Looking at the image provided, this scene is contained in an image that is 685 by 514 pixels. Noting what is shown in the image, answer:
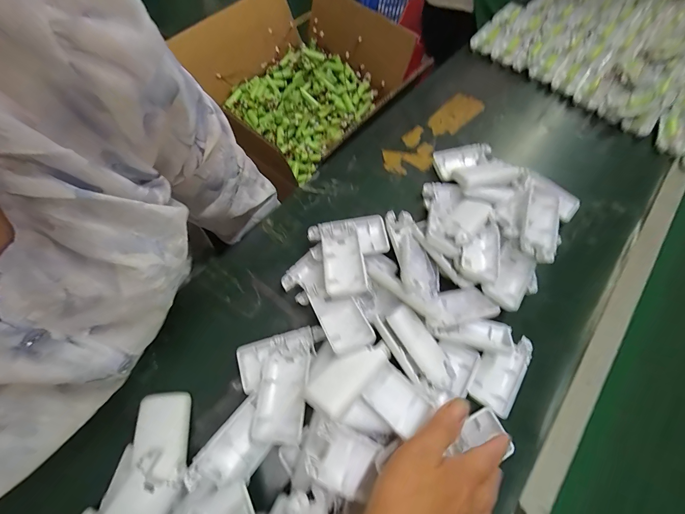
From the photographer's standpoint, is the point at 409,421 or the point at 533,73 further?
the point at 533,73

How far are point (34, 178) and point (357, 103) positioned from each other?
0.651 m

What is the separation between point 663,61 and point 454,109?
0.458 meters

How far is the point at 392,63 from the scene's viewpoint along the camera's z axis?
68.4 cm

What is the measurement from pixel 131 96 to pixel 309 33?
2.383ft

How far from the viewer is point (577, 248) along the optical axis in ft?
1.435

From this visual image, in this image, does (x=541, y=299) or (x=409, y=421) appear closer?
(x=409, y=421)

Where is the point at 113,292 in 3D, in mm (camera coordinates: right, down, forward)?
(-154, 24, 213)

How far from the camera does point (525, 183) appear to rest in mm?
482

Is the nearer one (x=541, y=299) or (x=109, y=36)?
(x=109, y=36)

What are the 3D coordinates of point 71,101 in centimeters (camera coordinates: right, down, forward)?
(-13.9, -8.0, 16.3)

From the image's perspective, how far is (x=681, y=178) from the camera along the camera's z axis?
522 mm

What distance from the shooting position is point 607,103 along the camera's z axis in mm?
557

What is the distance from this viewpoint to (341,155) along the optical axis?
0.485 metres

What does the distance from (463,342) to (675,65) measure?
2.472 ft

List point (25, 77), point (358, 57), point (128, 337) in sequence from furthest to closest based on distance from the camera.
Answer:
point (358, 57) → point (128, 337) → point (25, 77)

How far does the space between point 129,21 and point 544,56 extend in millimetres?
703

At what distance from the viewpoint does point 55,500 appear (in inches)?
11.41

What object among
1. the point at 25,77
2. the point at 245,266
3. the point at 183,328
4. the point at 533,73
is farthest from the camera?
the point at 533,73

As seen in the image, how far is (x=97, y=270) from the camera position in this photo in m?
0.206

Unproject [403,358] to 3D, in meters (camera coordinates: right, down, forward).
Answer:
(0.061, 0.101, 0.317)

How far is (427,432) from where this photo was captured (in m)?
0.248

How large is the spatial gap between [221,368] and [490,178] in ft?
1.375
